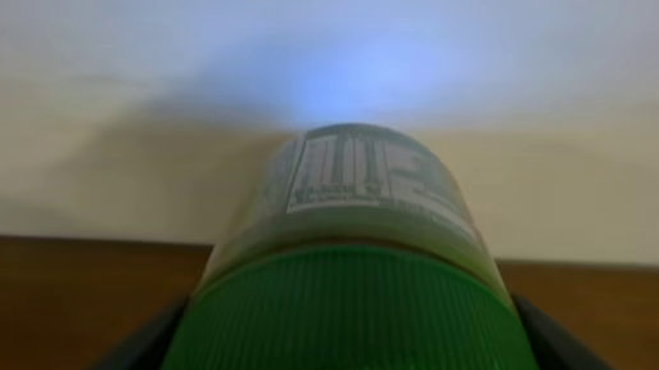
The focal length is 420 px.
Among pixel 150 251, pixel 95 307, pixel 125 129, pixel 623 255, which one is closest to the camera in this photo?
pixel 125 129

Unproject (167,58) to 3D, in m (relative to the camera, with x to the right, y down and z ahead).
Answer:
(-0.068, -0.054, 0.176)

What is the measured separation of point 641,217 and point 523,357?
19.8 centimetres

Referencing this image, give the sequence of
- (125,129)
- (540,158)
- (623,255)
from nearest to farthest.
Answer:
(540,158) → (125,129) → (623,255)

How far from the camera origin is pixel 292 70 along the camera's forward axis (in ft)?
0.559

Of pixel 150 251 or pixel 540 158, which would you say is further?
pixel 150 251

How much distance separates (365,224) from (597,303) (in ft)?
0.740

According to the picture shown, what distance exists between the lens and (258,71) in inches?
6.85

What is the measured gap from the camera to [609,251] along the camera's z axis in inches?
9.41

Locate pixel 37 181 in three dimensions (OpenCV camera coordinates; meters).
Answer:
(-0.191, -0.002, 0.278)

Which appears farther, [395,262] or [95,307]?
[95,307]

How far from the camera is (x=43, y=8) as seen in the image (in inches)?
6.53

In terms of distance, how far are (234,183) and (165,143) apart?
0.143 feet

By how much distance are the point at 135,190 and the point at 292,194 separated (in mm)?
220

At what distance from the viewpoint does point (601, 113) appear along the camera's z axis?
16.3 cm

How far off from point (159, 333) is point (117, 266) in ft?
0.848

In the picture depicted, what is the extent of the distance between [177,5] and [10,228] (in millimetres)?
292

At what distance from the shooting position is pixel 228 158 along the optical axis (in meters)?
0.226

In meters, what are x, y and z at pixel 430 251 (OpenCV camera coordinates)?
(0.017, 0.011, 0.069)

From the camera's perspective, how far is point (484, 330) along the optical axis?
0.201ft

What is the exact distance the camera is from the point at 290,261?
0.064 m

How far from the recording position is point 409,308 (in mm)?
58

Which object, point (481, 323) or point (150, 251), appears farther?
point (150, 251)
